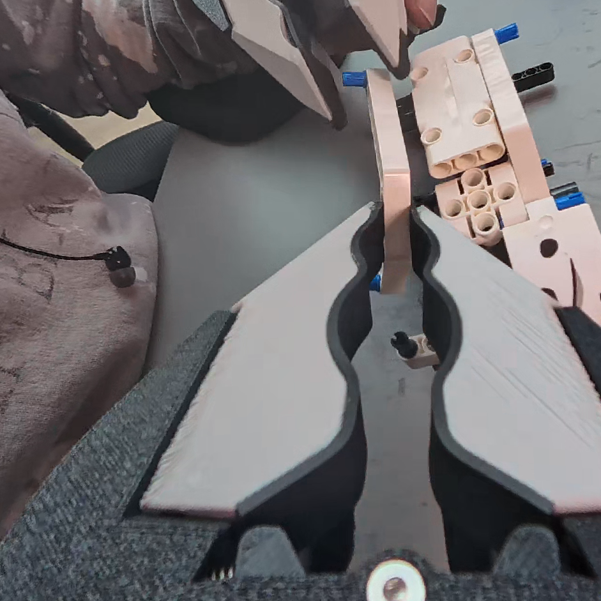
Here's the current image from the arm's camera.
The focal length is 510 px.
Looking through the camera, point (363,459) is about 8.4 centimetres away.
Point (7,462) lies at roughly 25.1 centimetres from the camera.
Point (469,52) sits deeper in the scene than point (543,266), by 3.7 centimetres.
Taking depth into account, point (469,52) and point (543,266) are 8.5 centimetres apart.
The 3D distance between point (327,525) and point (525,91) comes to 26.9 centimetres.
Checking point (327,525) against point (525,91), the one with less depth is point (327,525).
